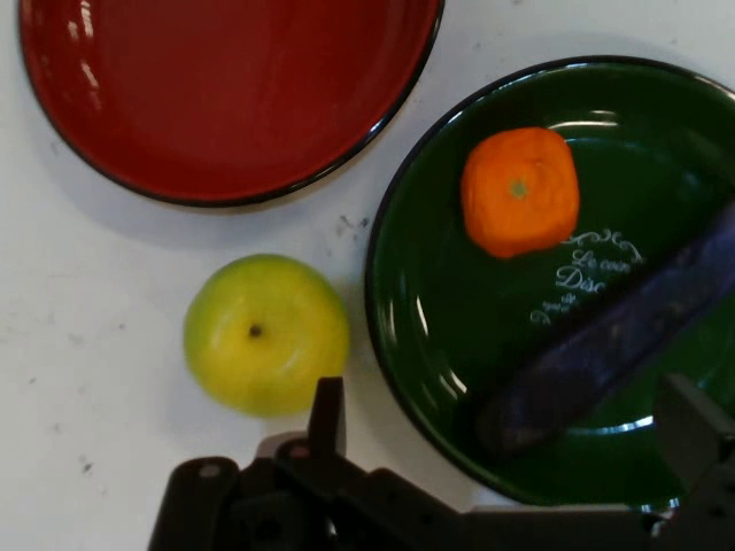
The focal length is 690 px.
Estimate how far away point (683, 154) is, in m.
0.358
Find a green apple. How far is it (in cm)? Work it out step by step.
Position in the image: (265, 333)
Endpoints: (210, 395), (322, 275)
Span in pixels = sqrt((322 - 210)**2 + (395 - 275)**2) = 164 px
Real span ~ 7.9 cm
Distance from the camera = focal length * real span / span in pixels = 690 * 7.9 / 164 = 33.2 cm
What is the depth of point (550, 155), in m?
0.330
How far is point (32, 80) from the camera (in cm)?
39.8
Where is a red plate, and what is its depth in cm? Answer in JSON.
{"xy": [219, 92], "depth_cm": 40.7}
